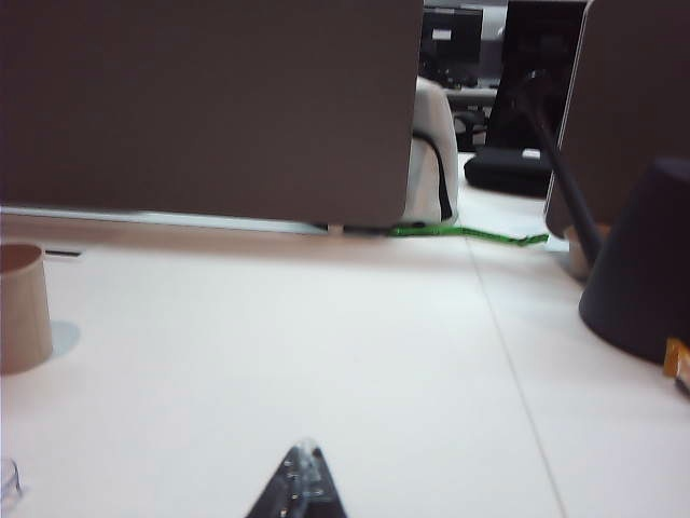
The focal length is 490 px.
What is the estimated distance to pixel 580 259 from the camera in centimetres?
62.3

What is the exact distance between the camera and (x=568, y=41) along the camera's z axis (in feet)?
8.609

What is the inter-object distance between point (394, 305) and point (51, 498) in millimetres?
350

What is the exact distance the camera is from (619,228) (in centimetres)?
49.6

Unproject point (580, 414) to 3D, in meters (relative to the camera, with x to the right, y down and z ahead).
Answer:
(0.183, 0.125, 0.393)

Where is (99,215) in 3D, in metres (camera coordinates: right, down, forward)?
(-0.398, -0.067, 0.780)

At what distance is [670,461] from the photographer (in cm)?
35.1

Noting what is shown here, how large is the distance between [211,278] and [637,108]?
57.4cm

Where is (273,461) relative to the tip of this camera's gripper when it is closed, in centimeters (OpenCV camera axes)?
(-4.4, 10.3, 24.2)

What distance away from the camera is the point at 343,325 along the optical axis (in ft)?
1.650

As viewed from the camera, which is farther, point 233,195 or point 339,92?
point 233,195

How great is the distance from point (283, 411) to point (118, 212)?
54.9 centimetres

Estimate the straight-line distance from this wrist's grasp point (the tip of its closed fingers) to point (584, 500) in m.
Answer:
0.299

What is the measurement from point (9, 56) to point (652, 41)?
2.714 feet

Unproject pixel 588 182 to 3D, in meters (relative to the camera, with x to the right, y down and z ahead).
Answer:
(0.323, -0.101, 0.671)

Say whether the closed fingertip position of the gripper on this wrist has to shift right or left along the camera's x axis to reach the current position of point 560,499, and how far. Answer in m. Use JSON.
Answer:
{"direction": "right", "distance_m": 0.144}

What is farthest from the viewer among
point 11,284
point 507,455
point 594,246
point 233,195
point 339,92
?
point 233,195

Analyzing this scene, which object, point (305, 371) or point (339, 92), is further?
point (339, 92)

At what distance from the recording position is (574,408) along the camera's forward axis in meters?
0.400

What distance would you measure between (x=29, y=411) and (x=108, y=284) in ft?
0.708

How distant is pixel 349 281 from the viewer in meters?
0.599

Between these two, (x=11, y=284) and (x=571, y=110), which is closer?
(x=11, y=284)

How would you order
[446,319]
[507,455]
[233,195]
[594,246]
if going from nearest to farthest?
[507,455], [446,319], [594,246], [233,195]

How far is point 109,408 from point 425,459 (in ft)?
0.791

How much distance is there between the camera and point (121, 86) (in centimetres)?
66.1

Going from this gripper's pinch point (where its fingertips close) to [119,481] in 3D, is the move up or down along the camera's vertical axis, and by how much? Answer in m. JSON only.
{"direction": "down", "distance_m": 0.107}

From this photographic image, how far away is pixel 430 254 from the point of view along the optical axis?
0.685 m
